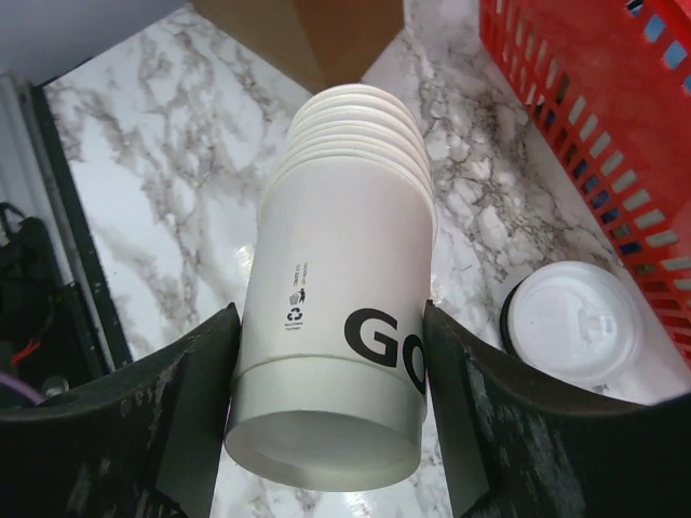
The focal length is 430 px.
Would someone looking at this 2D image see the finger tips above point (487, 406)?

yes

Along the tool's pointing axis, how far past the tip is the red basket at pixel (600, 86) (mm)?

158

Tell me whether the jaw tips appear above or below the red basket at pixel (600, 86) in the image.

below

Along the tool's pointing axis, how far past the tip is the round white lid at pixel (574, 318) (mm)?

91

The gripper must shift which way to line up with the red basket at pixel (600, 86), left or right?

right

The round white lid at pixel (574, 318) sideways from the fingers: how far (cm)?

right 18.0

